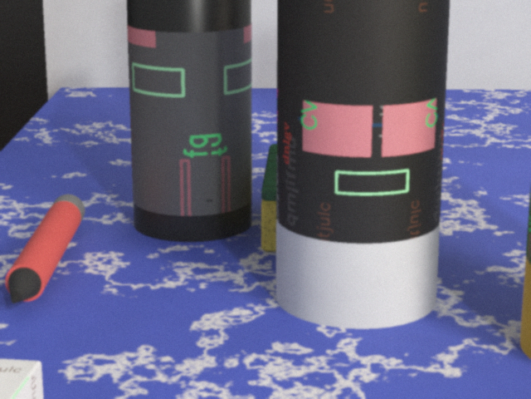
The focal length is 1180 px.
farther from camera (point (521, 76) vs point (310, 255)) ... point (521, 76)
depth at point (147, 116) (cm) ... 62.9
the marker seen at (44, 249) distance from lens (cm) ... 57.8
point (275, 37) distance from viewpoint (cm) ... 102.5
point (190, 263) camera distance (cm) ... 60.9
